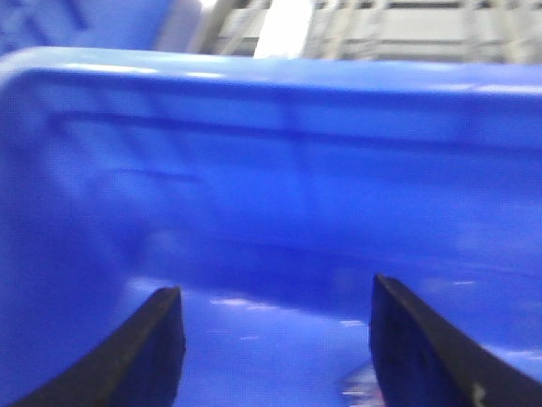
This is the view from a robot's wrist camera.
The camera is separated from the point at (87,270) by 11.1 inches.
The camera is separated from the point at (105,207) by 11.3 inches.
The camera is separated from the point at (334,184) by 9.2 inches.
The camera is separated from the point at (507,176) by 7.8 inches.
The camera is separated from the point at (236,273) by 12.5 inches.
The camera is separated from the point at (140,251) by 13.0 inches.
